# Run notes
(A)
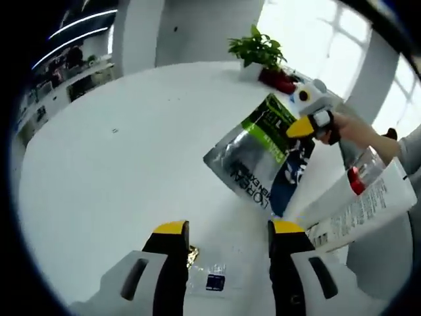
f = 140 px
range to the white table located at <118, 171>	195 millimetres
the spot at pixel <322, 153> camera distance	377 millimetres
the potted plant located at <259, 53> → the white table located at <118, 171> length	832 millimetres
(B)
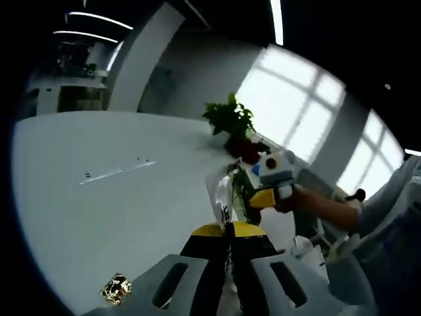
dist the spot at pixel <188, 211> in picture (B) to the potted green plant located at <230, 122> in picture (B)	673 millimetres
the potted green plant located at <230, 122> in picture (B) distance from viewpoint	871 millimetres
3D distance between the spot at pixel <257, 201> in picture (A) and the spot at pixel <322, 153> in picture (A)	377 millimetres
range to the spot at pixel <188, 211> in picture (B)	337 millimetres
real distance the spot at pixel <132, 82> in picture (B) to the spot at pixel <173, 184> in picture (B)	2472 millimetres
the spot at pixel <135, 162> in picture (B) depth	390 millimetres
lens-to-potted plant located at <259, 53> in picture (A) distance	584 millimetres
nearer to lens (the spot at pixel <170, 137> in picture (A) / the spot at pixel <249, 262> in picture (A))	the spot at pixel <249, 262> in picture (A)
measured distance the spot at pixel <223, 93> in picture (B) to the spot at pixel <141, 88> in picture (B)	1583 millimetres
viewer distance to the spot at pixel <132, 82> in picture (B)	1757 millimetres
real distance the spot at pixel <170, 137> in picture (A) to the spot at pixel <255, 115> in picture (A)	185 millimetres
